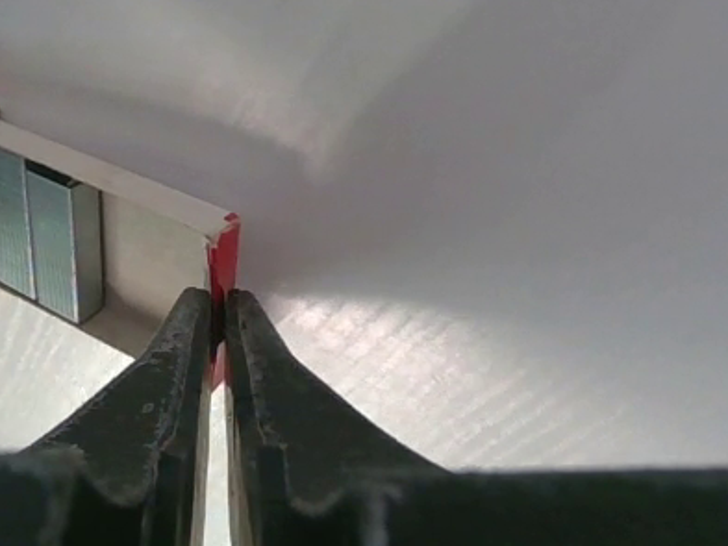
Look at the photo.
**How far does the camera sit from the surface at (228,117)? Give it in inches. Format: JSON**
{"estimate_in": 5.5}

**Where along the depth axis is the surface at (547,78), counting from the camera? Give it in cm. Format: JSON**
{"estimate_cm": 11.8}

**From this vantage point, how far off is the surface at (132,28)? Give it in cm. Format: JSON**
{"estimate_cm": 13.7}

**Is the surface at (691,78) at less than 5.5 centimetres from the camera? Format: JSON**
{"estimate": false}

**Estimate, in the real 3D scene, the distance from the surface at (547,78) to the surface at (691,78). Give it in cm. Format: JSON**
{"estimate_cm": 1.8}

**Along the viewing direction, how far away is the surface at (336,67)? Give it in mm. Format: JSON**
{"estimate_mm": 128}

